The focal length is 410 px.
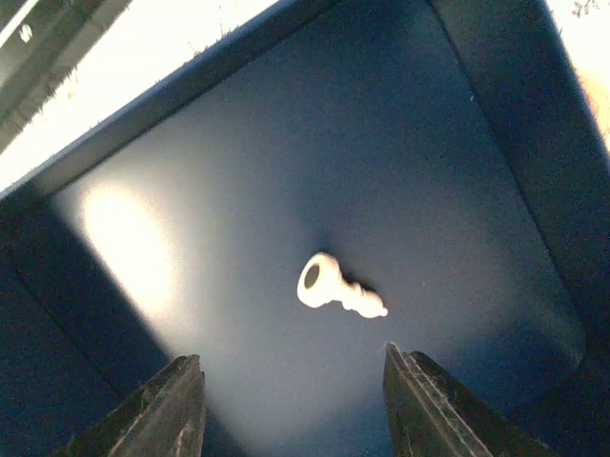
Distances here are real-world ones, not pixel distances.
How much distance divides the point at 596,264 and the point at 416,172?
0.068 m

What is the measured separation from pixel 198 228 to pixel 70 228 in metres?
0.049

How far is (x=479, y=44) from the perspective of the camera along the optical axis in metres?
0.131

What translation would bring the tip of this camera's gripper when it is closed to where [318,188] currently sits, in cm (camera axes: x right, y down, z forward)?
(0.5, -5.0, 6.1)

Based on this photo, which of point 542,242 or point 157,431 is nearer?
point 157,431

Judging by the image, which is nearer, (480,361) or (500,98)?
(500,98)

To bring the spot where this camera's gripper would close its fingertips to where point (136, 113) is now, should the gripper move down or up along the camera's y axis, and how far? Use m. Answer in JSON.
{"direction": "up", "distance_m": 0.065}

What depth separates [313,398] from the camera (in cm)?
17.9

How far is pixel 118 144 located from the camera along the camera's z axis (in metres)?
0.140

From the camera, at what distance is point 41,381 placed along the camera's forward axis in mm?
139

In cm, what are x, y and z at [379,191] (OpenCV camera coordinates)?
(2.9, -1.4, 15.8)

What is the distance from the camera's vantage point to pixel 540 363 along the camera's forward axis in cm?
18.0

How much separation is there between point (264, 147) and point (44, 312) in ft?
0.358

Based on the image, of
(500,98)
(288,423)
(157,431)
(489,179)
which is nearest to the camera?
(157,431)

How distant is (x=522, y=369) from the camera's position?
0.181 m

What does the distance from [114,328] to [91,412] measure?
0.032 m

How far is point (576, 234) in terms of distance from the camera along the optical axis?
0.142 m

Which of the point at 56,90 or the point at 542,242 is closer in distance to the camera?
the point at 56,90

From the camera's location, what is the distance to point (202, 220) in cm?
15.7

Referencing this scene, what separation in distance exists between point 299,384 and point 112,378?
8.0cm

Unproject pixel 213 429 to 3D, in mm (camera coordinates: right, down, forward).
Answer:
(-41, 90, 180)

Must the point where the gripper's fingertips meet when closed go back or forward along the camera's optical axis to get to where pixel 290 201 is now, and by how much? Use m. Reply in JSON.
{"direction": "forward", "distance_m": 0.062}

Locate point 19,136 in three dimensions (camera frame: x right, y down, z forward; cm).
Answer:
(-10.0, -3.2, 14.0)

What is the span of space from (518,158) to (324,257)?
0.080 meters

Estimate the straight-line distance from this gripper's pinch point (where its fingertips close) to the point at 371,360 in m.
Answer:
0.088

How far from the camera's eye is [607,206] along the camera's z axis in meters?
0.117

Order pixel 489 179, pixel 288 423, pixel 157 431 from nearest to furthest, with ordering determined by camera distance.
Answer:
1. pixel 157 431
2. pixel 489 179
3. pixel 288 423
